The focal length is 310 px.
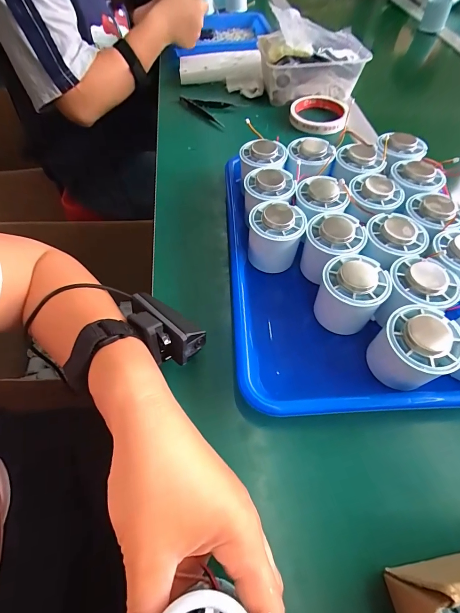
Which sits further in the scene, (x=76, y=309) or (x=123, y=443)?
(x=76, y=309)

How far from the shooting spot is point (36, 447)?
0.436m

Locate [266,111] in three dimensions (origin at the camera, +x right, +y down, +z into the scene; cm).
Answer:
(6.2, -32.6, 51.1)

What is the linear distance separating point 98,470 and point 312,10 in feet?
4.369

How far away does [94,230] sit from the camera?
738mm

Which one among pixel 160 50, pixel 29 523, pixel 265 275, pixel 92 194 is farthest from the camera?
pixel 92 194

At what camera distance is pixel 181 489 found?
0.157 m

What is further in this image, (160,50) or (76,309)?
(160,50)

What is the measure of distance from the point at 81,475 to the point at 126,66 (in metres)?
0.651

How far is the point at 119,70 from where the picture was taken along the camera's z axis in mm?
519

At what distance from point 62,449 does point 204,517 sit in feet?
1.253

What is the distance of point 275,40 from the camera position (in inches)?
18.78

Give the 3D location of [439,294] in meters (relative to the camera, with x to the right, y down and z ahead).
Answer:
(0.168, -0.010, 0.245)

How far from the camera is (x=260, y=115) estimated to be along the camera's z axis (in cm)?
50.8

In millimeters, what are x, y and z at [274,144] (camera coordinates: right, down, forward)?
(52, -187, 351)

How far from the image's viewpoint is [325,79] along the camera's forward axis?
0.495 meters

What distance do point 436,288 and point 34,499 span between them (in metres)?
0.537

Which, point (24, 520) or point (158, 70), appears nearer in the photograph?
point (24, 520)

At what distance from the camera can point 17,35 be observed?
45.9cm

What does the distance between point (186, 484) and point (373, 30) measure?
53.59 inches

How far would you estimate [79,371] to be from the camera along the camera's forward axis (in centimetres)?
21.4

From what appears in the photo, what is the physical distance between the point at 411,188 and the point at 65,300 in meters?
0.355

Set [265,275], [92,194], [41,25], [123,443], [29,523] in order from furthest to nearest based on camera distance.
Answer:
[92,194] > [41,25] > [29,523] > [265,275] > [123,443]
